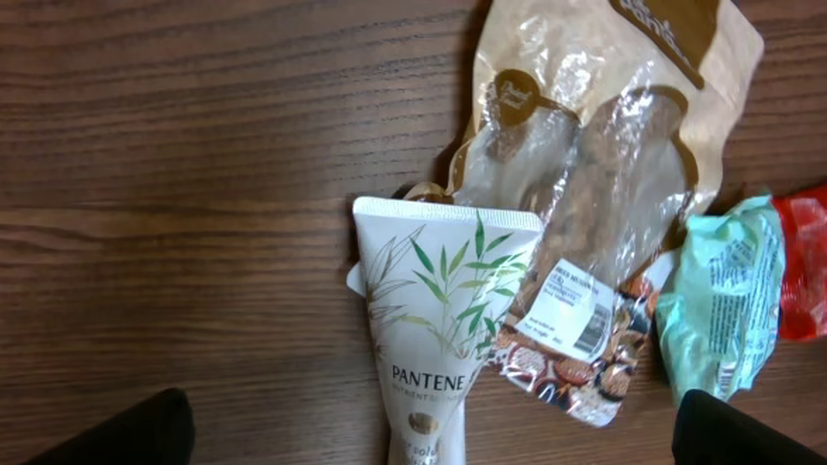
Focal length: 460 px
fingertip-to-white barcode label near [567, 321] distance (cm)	14.2
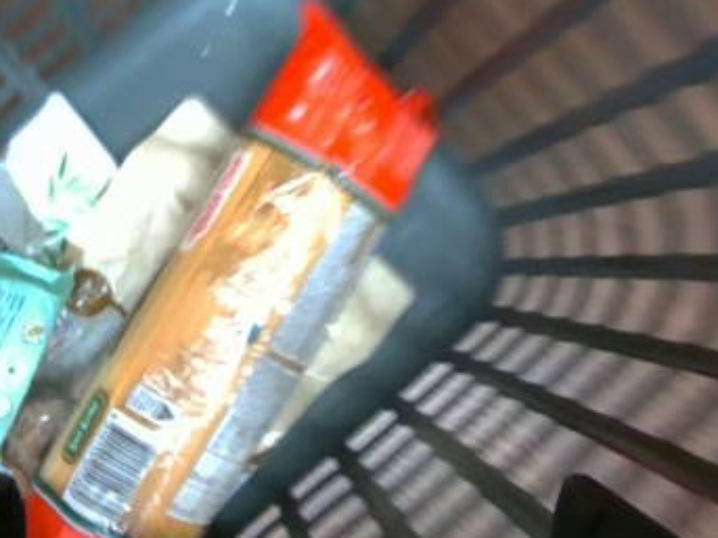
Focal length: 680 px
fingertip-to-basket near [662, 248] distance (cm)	20.5
